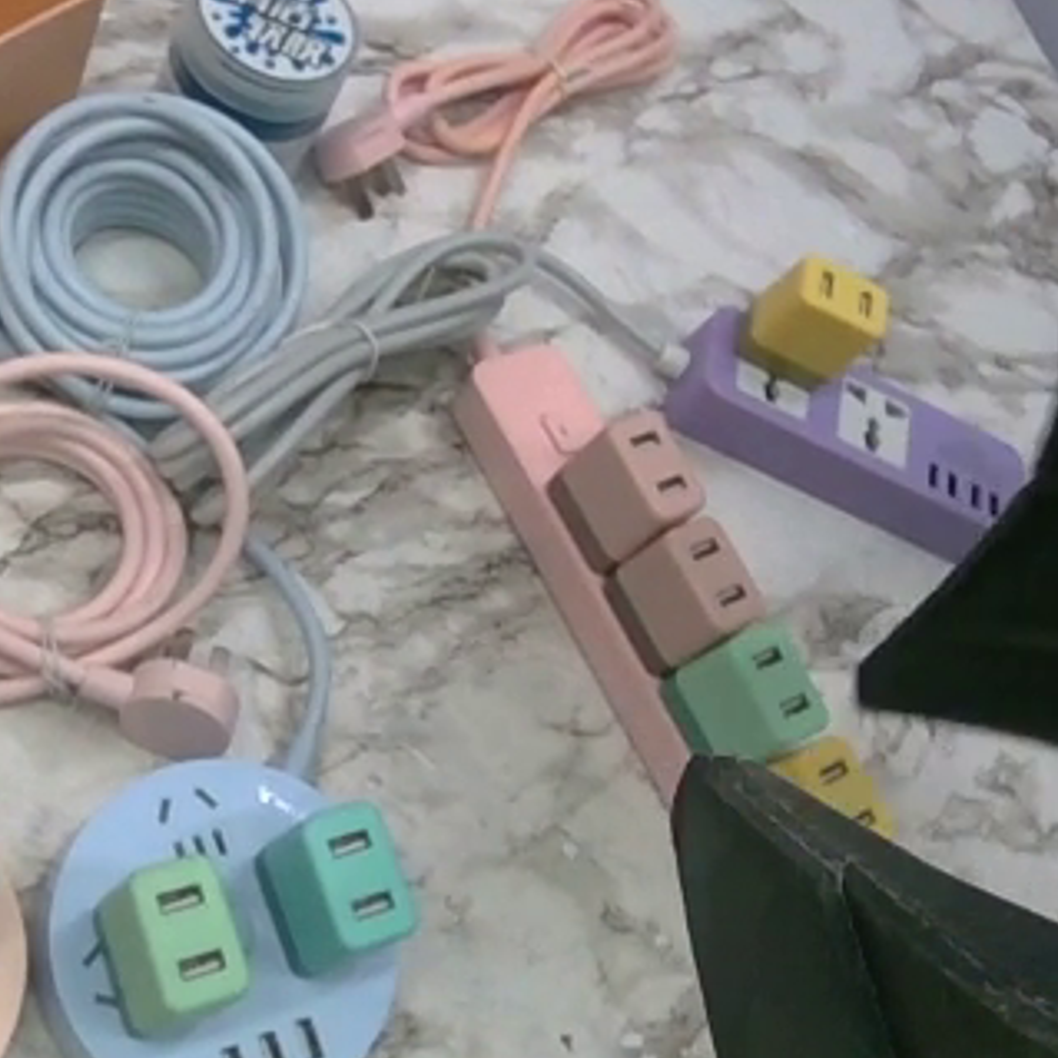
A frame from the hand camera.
**Question:** what's the camera-frame offset from the yellow plug near (817, 320) to the purple strip near (900, 446) (left/right, up/down, forward/back)?
a. left 0.050 meters, up 0.044 meters, forward 0.044 meters
b. left 0.050 meters, down 0.044 meters, forward 0.044 meters
c. right 0.050 meters, down 0.044 meters, forward 0.044 meters
d. right 0.050 meters, up 0.044 meters, forward 0.044 meters
**Answer:** c

**Question:** Is the yellow plug too wide to fit between gripper fingers that open to 0.096 meters?
a. No
b. Yes
**Answer:** a

